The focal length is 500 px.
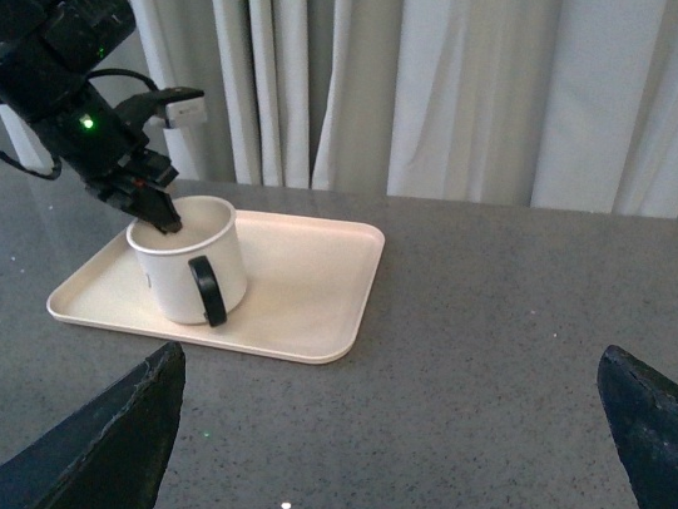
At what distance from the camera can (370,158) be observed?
0.688m

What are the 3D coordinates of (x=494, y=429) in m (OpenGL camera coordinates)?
(0.115, -0.129, -0.367)

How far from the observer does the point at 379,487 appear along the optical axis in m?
0.331

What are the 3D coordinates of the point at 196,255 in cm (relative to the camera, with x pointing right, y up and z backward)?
(-11.8, 0.0, -41.7)

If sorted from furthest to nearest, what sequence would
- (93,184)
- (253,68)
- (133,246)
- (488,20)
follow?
(253,68) > (488,20) > (133,246) > (93,184)

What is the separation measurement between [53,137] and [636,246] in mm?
600

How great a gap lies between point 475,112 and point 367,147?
15.5 centimetres

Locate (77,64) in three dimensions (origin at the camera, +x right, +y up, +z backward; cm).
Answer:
(-17.6, 12.7, -33.4)

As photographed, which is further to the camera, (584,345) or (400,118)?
(400,118)

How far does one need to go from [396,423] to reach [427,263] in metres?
0.222

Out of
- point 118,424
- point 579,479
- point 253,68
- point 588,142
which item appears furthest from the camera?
point 253,68

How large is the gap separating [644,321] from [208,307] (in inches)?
15.74

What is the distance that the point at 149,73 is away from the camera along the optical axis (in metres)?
0.683

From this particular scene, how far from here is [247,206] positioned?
0.680m

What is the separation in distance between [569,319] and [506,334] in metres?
0.068

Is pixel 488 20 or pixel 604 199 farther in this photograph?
pixel 604 199

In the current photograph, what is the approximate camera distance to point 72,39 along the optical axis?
1.067ft

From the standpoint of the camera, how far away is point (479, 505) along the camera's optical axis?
12.50 inches

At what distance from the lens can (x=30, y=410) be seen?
393mm

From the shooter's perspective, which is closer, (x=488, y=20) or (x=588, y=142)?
(x=488, y=20)

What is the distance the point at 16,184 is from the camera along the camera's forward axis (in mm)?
761

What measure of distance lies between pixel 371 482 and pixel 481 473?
75mm

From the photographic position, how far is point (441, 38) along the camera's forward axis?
1.710 ft
